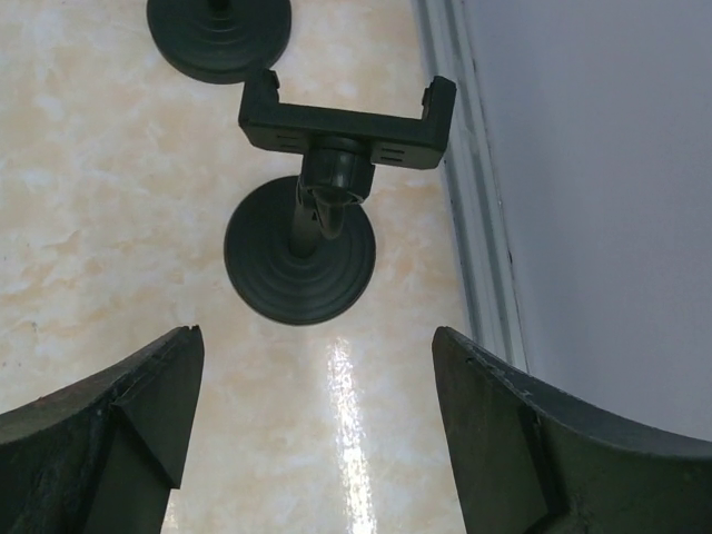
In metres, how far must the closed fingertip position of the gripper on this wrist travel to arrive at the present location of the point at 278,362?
0.212

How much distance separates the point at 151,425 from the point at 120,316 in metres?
0.264

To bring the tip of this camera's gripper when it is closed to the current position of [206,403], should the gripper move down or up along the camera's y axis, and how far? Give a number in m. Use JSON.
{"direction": "down", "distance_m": 0.076}

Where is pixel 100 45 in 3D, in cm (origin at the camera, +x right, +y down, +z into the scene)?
(-20.0, -17.4, 36.4)

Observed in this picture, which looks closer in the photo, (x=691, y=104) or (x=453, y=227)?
(x=691, y=104)

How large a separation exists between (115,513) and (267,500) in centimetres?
27.7

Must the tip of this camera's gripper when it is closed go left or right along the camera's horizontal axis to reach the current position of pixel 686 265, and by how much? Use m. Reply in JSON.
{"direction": "right", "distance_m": 0.184}

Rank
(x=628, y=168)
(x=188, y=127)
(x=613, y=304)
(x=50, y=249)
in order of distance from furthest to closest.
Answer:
(x=188, y=127) > (x=50, y=249) > (x=613, y=304) > (x=628, y=168)

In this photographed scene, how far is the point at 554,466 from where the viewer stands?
0.238 ft

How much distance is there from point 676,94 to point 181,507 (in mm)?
387

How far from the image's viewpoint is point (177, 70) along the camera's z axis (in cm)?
37.1

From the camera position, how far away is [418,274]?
38.0 cm

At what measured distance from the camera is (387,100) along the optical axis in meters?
0.399

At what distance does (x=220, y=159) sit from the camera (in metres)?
0.366

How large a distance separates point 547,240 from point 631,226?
0.270 feet

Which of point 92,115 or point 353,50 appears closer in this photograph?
point 92,115

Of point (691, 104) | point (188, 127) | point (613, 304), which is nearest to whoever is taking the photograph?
point (691, 104)

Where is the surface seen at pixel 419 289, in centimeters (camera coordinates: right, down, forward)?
(4.9, 1.8, 37.8)

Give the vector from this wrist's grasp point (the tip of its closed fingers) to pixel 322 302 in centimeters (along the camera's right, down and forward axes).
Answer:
(-1.2, 0.4, 20.0)

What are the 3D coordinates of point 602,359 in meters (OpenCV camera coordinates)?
(0.163, 0.062, 0.328)

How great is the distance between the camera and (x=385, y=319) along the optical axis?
1.211 ft

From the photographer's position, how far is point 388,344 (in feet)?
1.202

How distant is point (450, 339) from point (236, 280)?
0.244 metres

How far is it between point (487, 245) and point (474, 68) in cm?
15.7

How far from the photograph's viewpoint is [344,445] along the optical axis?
34.9cm

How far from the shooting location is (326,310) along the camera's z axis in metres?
0.349
